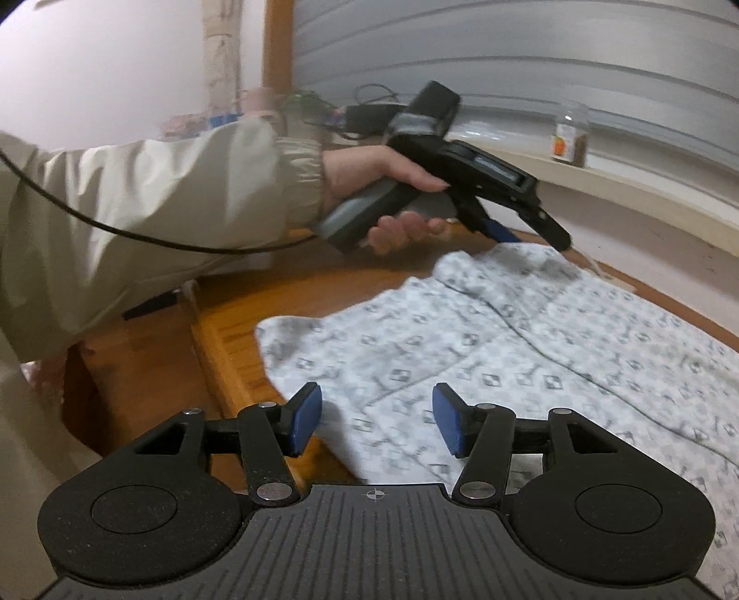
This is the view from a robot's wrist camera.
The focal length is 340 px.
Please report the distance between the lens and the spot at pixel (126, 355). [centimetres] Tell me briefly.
The camera sees the spot at pixel (126, 355) at a depth of 125.9 cm.
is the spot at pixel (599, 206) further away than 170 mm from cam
Yes.
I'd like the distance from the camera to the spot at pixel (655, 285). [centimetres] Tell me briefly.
The depth of the spot at pixel (655, 285) is 31.5 cm.
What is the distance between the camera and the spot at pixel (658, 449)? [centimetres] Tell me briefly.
The depth of the spot at pixel (658, 449) is 12.6 cm.
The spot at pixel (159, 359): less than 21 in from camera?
No.
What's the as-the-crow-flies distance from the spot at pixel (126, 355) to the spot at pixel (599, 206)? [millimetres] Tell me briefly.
Straight-line distance, the spot at pixel (126, 355) to the spot at pixel (599, 206): 1718 mm.
